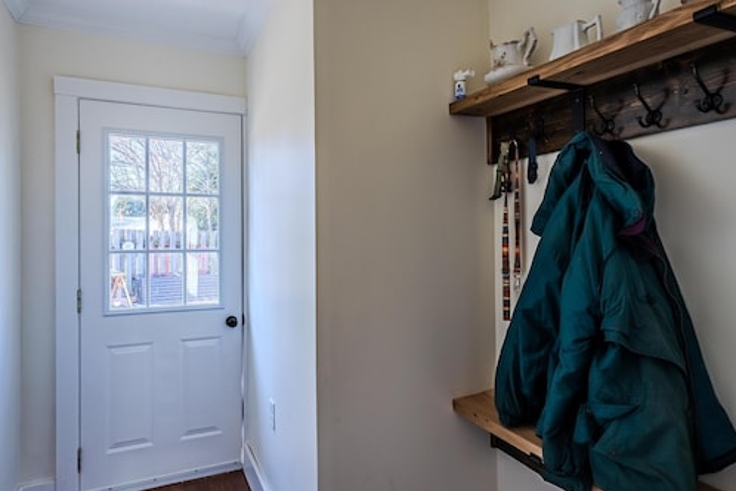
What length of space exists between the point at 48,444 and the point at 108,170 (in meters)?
1.37

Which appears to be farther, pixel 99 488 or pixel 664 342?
pixel 99 488

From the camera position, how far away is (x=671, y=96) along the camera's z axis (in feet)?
3.75

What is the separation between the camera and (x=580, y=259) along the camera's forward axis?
115 cm

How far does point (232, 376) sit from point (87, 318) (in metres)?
0.81

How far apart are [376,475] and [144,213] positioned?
167 cm

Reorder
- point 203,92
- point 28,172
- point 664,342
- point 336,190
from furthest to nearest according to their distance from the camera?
1. point 203,92
2. point 28,172
3. point 336,190
4. point 664,342

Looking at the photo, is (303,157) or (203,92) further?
(203,92)

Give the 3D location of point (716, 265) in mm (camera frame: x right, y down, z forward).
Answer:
(822, 45, 1099)

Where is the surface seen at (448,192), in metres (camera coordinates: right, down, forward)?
(0.29, -0.19, 1.59)

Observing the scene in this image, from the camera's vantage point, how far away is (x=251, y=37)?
2.14 m

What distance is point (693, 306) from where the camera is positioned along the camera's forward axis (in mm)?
1142

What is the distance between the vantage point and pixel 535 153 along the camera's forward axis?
151 cm

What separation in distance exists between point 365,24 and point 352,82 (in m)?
0.21

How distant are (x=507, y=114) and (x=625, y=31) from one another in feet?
1.88

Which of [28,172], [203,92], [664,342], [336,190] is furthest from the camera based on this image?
[203,92]

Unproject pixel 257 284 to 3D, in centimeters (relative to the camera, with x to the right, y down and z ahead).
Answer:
(-56, 20, 213)

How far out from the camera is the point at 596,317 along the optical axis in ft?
3.59

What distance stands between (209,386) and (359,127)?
1.70m

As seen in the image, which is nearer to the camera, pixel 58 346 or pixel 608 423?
pixel 608 423

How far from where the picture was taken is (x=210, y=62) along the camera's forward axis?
7.49ft

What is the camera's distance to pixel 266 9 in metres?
1.86

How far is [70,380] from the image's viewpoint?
199 cm
